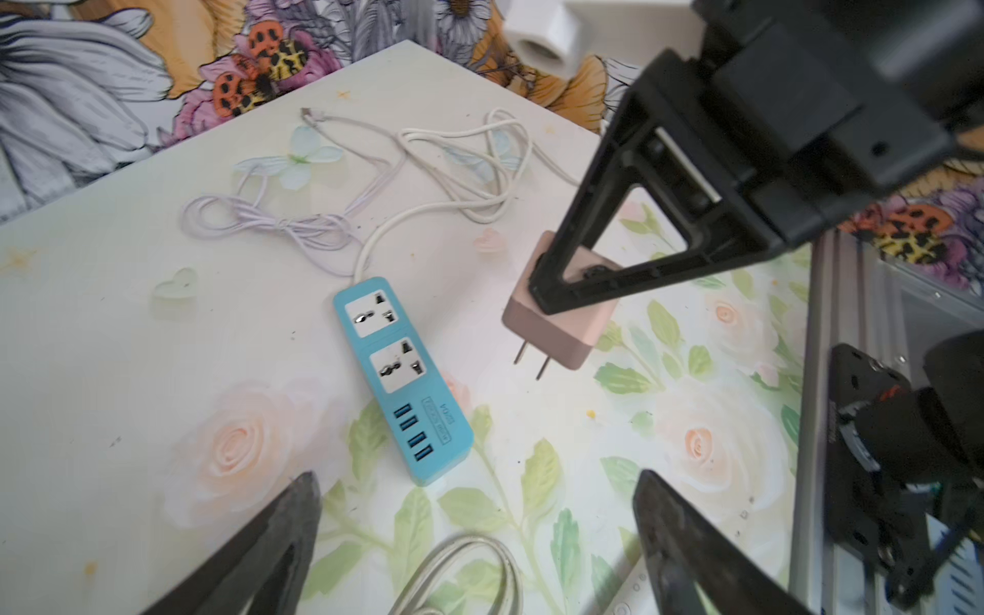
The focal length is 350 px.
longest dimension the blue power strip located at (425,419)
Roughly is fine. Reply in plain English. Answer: Measured along its longest side, the blue power strip located at (425,419) is about 16 cm.
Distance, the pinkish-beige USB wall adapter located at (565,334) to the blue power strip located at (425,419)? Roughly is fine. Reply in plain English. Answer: From the pinkish-beige USB wall adapter located at (565,334) to the blue power strip located at (425,419) it is 15 cm.
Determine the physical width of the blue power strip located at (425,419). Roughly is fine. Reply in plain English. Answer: To grasp the blue power strip located at (425,419), the gripper must open about 5 cm.
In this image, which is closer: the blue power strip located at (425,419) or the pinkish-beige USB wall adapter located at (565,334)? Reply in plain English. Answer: In the depth comparison of the blue power strip located at (425,419) and the pinkish-beige USB wall adapter located at (565,334), the closer one is the pinkish-beige USB wall adapter.
